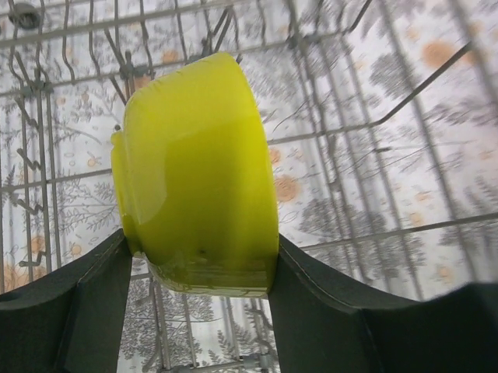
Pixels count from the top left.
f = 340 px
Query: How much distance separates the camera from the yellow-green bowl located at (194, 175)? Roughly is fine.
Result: 11cm.
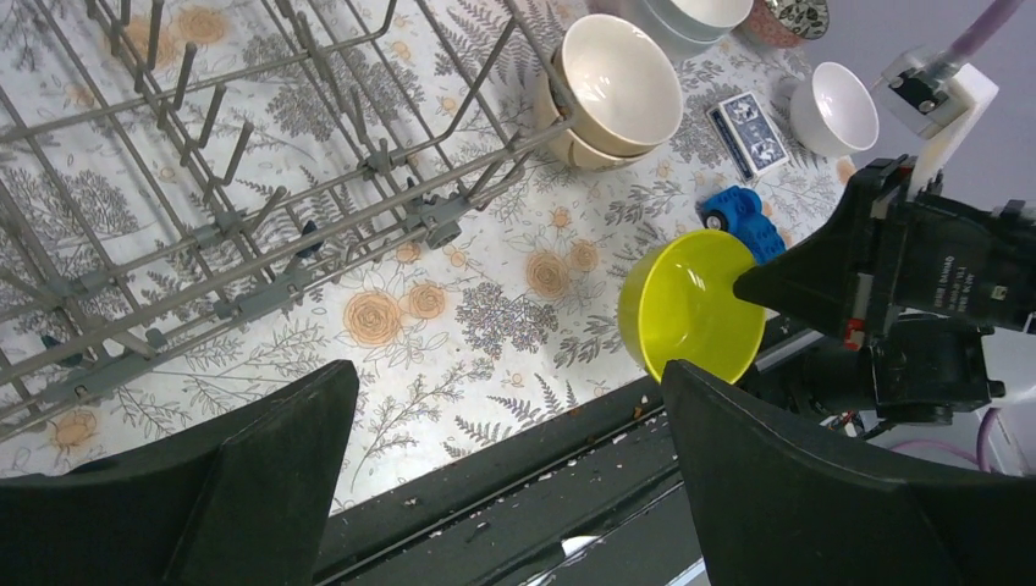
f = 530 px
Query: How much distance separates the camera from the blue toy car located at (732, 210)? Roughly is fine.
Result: 51cm.
